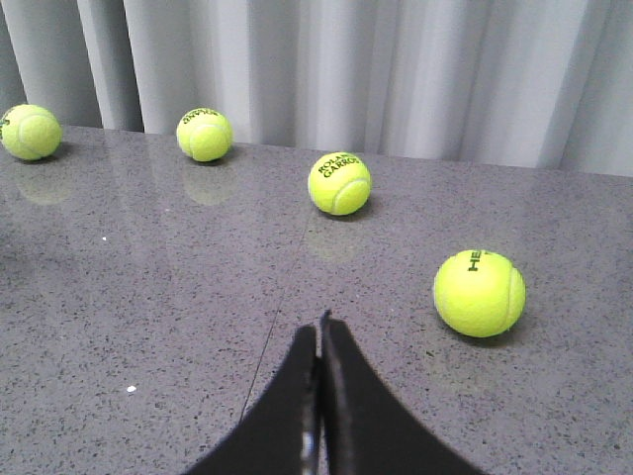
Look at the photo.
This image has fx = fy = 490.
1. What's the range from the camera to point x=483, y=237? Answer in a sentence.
Its depth is about 50.3cm.
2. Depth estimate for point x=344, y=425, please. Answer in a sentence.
Point x=344, y=425 sits about 7.4cm away.
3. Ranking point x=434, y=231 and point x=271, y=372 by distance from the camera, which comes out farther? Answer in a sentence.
That's point x=434, y=231.
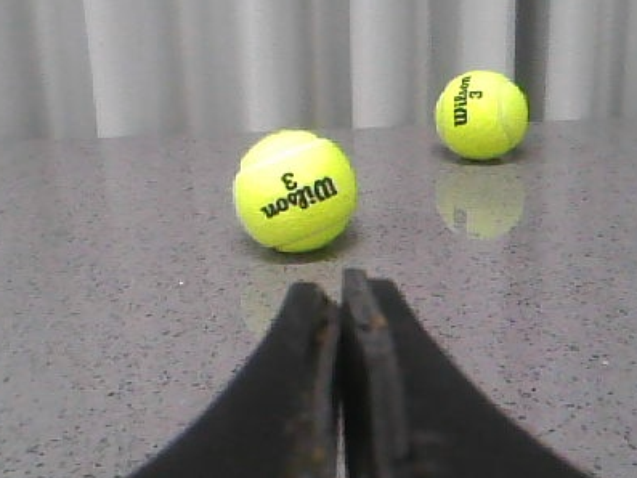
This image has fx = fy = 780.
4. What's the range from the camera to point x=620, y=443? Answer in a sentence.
Its depth is about 28.0cm.
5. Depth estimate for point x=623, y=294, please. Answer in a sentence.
Point x=623, y=294 sits about 38.3cm away.
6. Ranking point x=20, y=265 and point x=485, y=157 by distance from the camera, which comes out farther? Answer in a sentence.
That's point x=485, y=157.
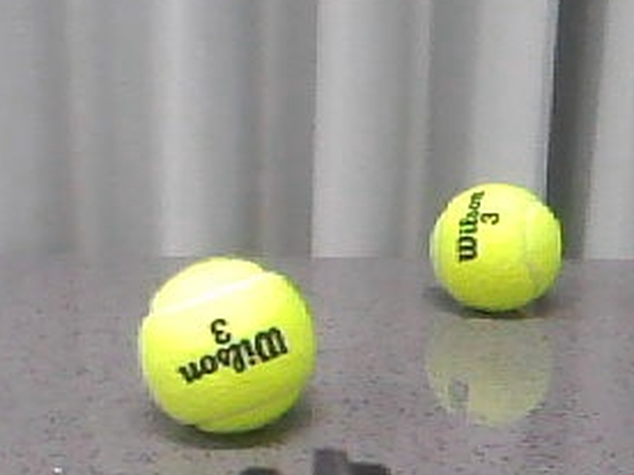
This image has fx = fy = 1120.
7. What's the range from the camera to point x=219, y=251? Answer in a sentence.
Its depth is about 73.8cm.
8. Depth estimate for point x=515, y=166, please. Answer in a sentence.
Point x=515, y=166 sits about 71.7cm away.
